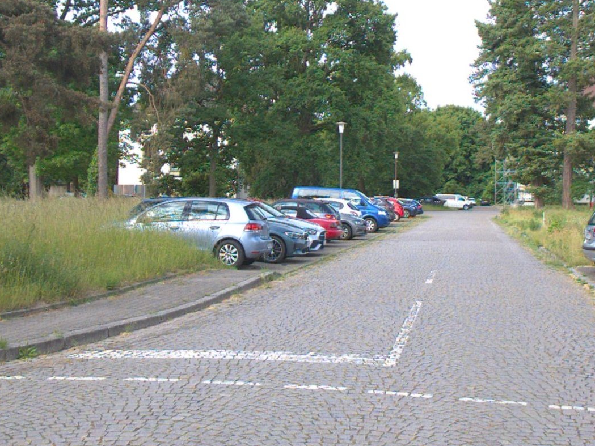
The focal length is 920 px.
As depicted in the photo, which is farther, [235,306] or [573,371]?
[235,306]

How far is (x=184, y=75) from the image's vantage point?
67839mm

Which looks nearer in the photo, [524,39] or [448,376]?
[448,376]

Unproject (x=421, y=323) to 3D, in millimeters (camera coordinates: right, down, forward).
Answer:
(1536, 1195, 11466)

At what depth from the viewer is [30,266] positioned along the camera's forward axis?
12.3m

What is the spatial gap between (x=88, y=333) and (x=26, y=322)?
1077 mm

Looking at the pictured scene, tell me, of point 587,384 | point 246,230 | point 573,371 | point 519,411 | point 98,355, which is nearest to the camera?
point 519,411

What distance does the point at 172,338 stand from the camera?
10692 millimetres

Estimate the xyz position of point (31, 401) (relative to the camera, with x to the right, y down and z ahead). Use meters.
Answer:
(-2.06, 1.31, 7.08)

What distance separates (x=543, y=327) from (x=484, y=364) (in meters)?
2.89

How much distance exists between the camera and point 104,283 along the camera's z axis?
13628 millimetres

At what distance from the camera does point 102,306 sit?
1253 cm

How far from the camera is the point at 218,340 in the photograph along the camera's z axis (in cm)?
1031

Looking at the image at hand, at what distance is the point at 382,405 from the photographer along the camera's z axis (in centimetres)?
700

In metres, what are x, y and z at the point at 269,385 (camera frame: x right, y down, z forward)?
(-0.24, 1.29, 7.71)

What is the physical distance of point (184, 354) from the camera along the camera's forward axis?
940 cm

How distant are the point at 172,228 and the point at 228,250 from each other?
191 cm

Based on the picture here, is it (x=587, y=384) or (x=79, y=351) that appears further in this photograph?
(x=79, y=351)

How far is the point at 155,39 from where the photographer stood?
229ft

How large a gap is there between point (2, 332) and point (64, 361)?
139 centimetres

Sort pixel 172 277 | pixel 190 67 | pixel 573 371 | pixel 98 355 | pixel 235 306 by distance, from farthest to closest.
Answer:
pixel 190 67, pixel 172 277, pixel 235 306, pixel 98 355, pixel 573 371

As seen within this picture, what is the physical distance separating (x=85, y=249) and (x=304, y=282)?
447cm

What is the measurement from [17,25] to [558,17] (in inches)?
2665
